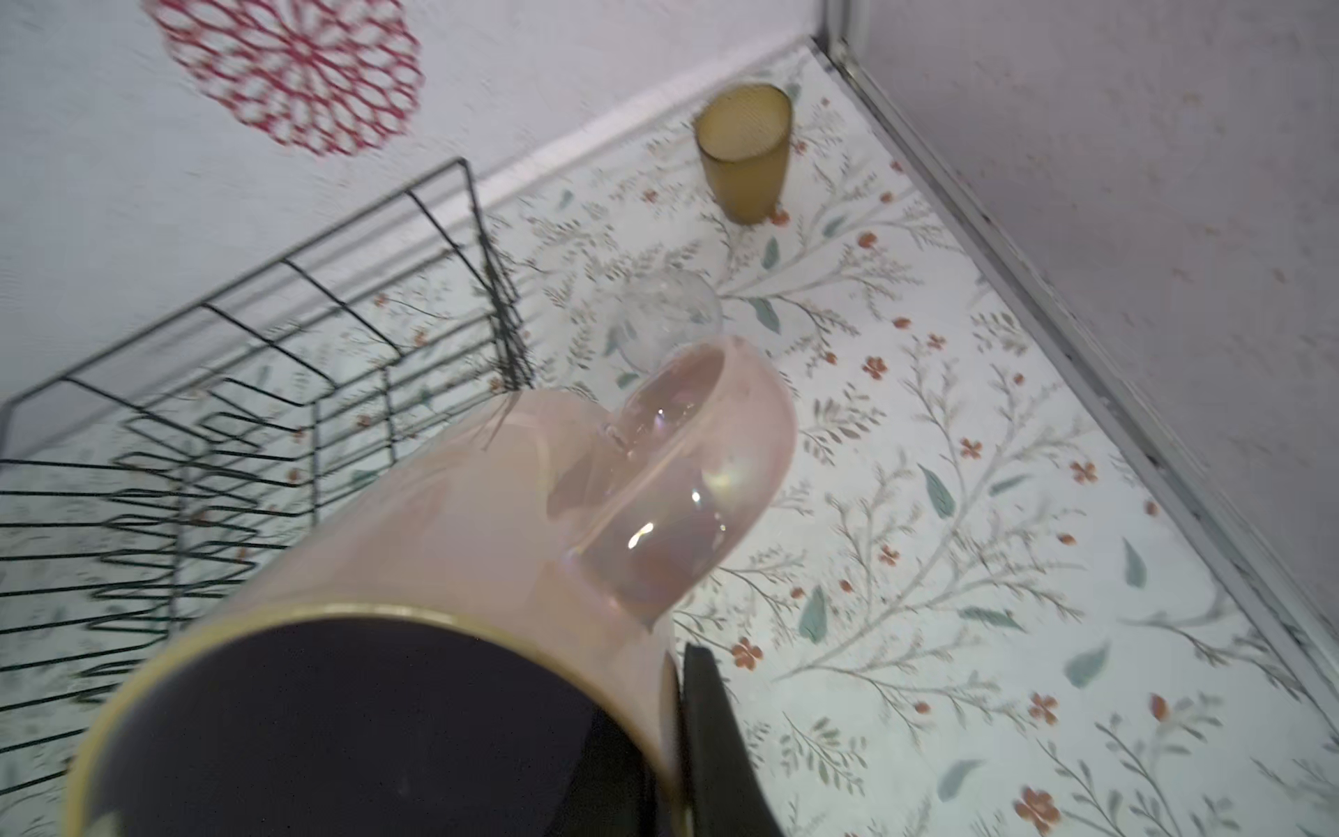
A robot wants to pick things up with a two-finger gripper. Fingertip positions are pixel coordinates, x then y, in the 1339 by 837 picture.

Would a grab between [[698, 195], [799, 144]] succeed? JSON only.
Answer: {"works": true}

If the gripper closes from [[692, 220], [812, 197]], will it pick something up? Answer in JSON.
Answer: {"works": false, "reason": "slips"}

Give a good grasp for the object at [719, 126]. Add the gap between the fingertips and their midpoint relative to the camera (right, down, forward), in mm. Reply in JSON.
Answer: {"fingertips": [[692, 176], [803, 153]], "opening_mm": 90, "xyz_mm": [66, -184, 380]}

